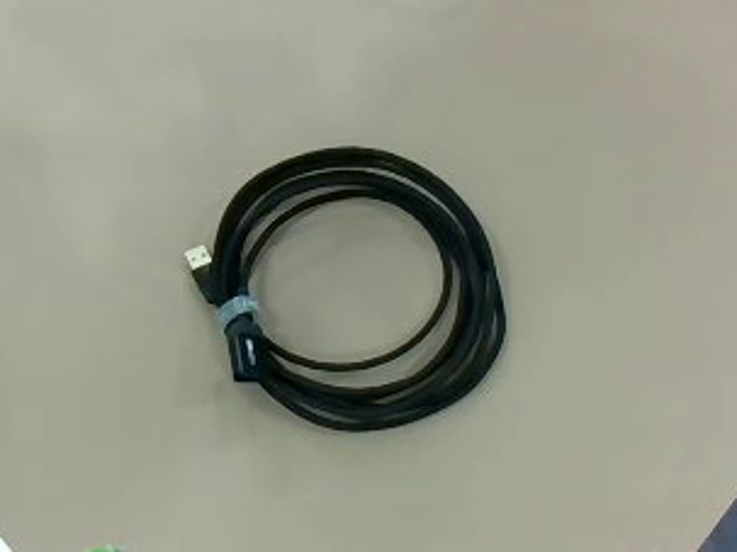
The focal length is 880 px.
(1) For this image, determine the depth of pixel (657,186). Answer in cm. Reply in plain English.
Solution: About 50.4 centimeters from the camera.
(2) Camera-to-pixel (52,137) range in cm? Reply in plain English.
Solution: Roughly 51.3 centimeters from the viewpoint.
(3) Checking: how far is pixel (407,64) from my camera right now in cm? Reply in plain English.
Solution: That's 53.6 centimeters.
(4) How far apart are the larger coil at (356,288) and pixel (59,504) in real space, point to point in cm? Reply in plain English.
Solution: It's about 19.6 centimeters.
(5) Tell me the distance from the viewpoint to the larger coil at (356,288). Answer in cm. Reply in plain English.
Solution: Around 47.5 centimeters.
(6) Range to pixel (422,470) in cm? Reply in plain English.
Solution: The camera is 43.5 centimeters from pixel (422,470).
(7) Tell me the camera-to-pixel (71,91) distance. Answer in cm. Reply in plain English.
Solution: Approximately 52.7 centimeters.
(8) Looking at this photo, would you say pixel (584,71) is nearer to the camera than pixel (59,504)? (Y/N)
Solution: N
